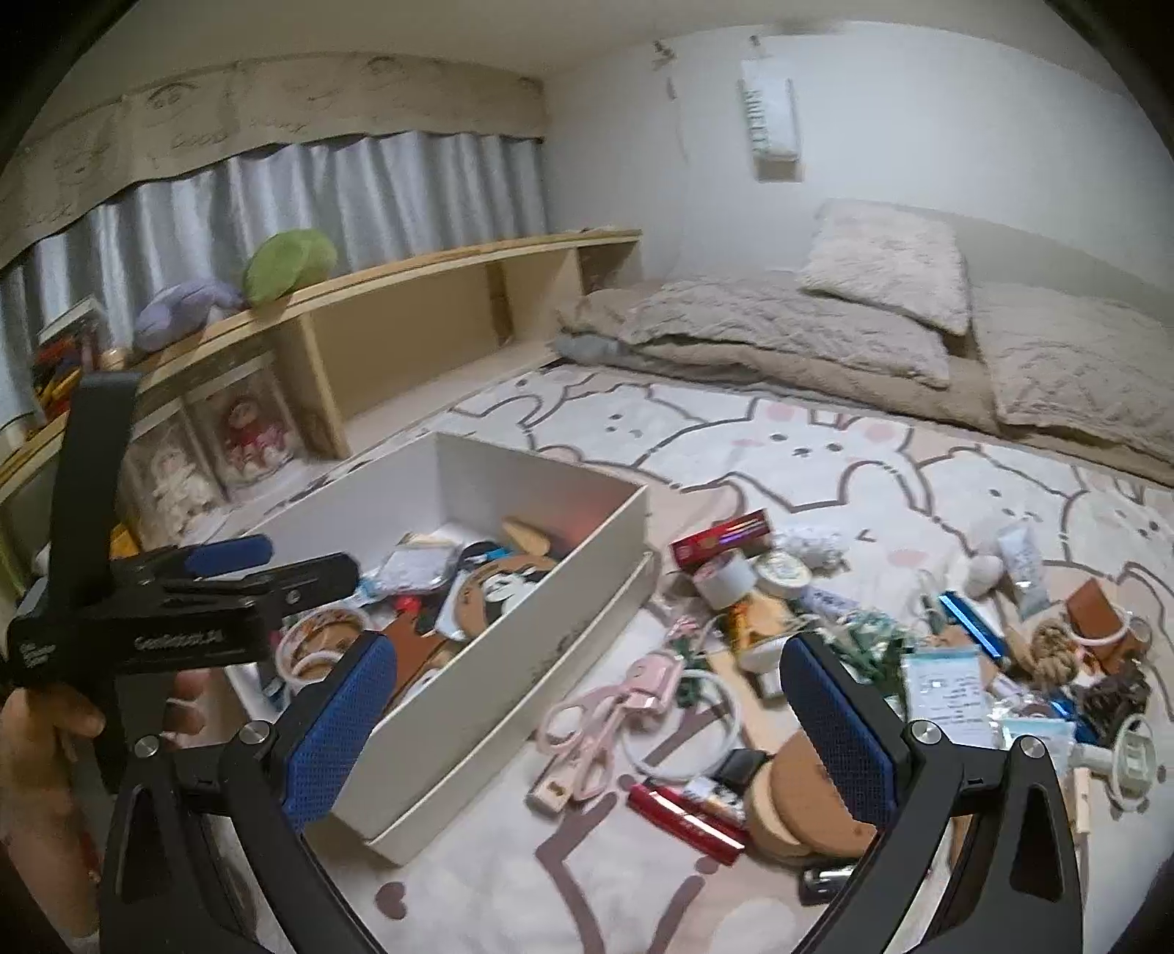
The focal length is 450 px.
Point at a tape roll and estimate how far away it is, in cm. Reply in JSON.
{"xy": [723, 579], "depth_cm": 33.3}
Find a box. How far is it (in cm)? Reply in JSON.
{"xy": [513, 660], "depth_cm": 25.1}
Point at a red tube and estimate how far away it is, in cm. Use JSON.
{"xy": [686, 812], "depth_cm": 22.1}
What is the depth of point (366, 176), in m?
0.768
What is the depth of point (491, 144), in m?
0.999
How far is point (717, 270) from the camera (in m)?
1.152
